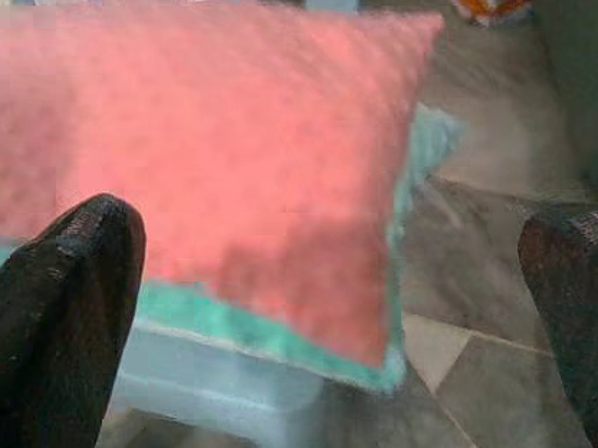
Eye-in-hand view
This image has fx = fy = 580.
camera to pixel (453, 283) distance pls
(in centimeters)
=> It's roughly 84.8 centimeters from the lens.
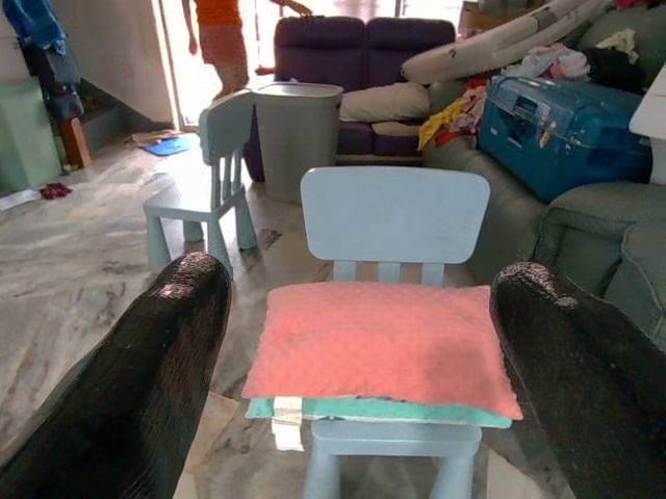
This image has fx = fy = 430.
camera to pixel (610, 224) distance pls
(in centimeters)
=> It's roughly 86.6 centimeters from the lens.
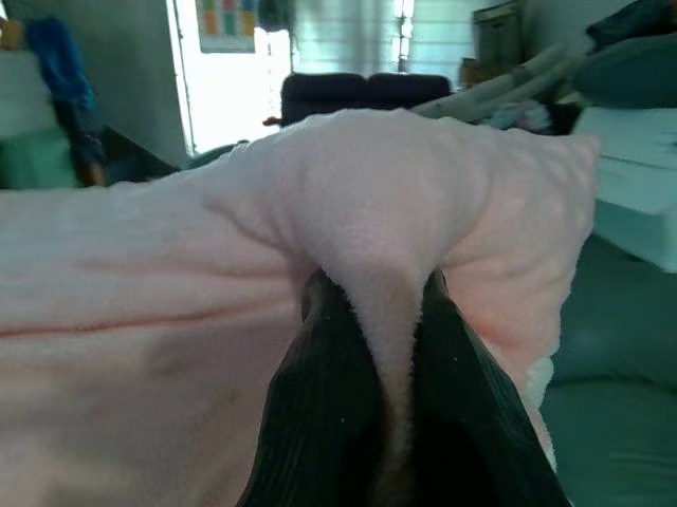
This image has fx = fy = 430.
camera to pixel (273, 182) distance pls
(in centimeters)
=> It's roughly 9.9 centimeters from the lens.
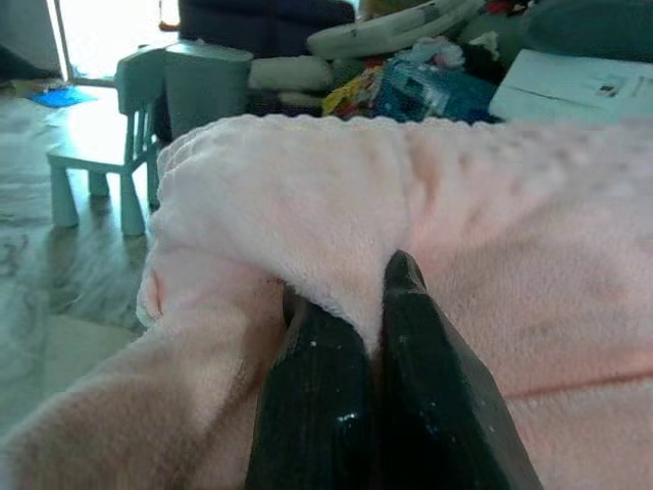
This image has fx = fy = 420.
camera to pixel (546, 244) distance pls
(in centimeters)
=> It's roughly 10.7 centimeters from the lens.
